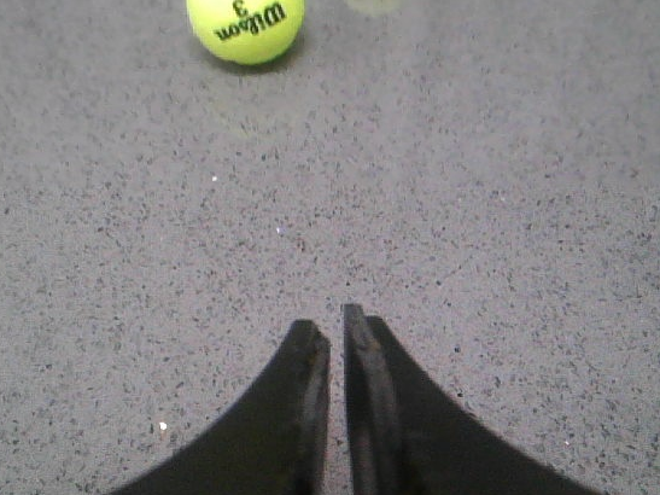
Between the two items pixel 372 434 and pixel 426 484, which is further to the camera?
pixel 372 434

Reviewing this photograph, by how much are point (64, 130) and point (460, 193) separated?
212 mm

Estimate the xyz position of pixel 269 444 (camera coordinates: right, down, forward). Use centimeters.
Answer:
(-0.8, 2.6, 8.1)

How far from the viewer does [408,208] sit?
29.2 centimetres

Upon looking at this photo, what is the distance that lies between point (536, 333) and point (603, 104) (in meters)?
0.16

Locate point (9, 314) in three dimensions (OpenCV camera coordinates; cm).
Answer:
(-13.4, 2.8, 25.4)

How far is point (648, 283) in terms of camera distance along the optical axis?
10.57 inches

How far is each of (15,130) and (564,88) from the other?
30.8cm

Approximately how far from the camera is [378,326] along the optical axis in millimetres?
120

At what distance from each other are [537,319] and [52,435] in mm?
198

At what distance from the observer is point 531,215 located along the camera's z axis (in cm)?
29.0

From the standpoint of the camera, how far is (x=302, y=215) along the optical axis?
0.29 metres

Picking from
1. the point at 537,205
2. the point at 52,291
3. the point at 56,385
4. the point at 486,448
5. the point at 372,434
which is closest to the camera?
the point at 486,448

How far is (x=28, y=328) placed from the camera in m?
0.25

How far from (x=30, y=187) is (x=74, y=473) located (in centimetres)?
14.5

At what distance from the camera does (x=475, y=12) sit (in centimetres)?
39.3

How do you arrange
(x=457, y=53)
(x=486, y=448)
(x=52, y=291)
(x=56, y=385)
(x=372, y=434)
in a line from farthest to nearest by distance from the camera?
1. (x=457, y=53)
2. (x=52, y=291)
3. (x=56, y=385)
4. (x=372, y=434)
5. (x=486, y=448)

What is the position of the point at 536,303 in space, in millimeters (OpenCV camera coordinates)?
(90, 24, 262)

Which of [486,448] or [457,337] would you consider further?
[457,337]

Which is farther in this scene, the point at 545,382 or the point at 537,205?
the point at 537,205

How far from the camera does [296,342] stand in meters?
0.11

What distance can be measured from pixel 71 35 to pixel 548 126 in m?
0.29

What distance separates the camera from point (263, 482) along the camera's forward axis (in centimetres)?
7.2
